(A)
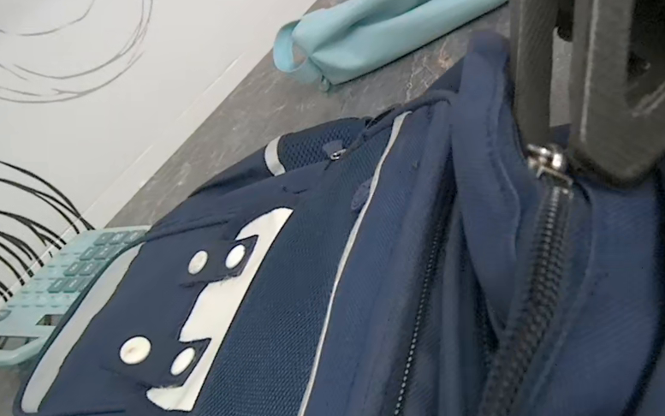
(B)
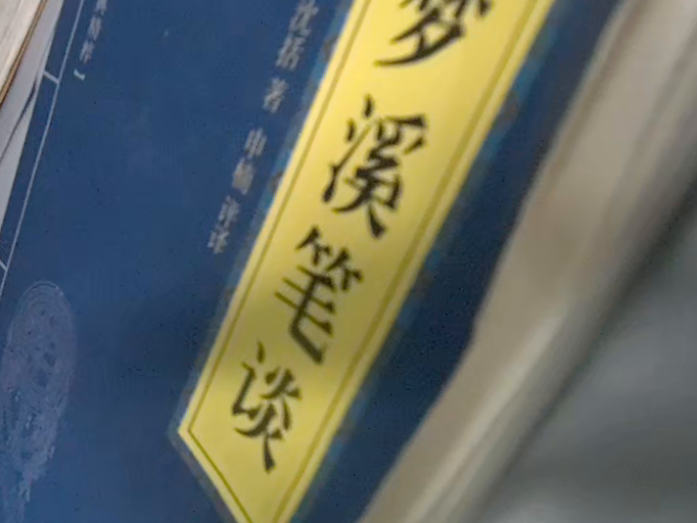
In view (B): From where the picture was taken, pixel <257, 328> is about 12.4 cm away.
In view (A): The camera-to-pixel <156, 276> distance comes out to 41.5 cm.
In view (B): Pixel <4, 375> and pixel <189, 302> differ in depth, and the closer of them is pixel <189, 302>.
